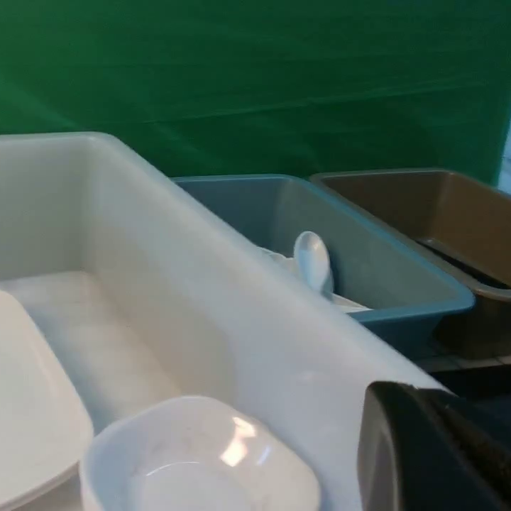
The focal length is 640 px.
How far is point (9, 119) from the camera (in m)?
0.617
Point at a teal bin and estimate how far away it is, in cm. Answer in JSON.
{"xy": [273, 206], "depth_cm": 74.5}
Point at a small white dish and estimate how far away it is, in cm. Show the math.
Pixel: (188, 456)
Opposite edges: (86, 453), (293, 453)
Span in pixels = 293 - 86 = 207 px
Real span ≈ 12.6 cm
Distance from the camera = focal length × real span / span in pixels = 640 × 12.6 / 207 = 39.0 cm
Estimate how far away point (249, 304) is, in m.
0.424
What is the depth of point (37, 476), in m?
0.410
